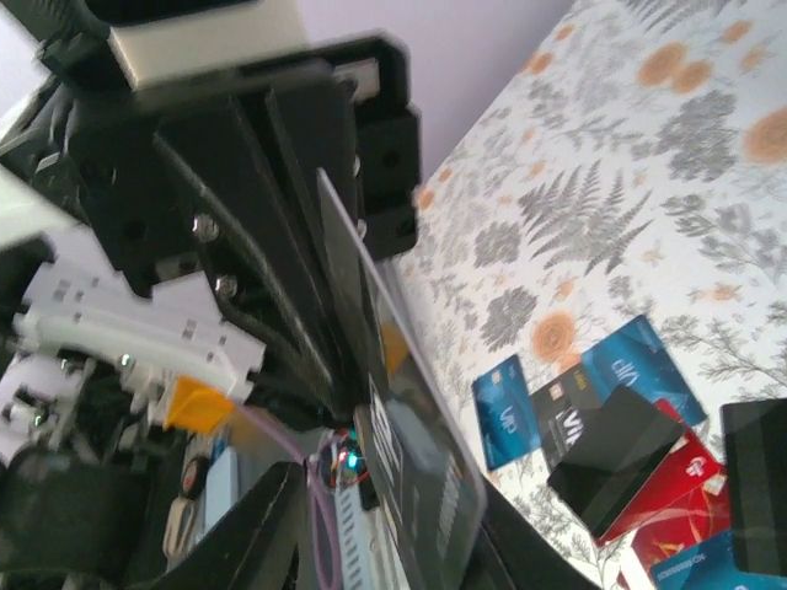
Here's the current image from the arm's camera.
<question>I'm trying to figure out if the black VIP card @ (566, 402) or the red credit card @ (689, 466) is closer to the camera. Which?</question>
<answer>the red credit card</answer>
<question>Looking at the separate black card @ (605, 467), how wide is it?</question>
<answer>5.0 cm</answer>
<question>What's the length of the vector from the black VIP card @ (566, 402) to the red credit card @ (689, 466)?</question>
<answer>9.6 cm</answer>
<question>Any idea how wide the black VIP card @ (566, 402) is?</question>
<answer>4.9 cm</answer>
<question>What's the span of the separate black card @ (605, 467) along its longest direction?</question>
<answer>8.3 cm</answer>
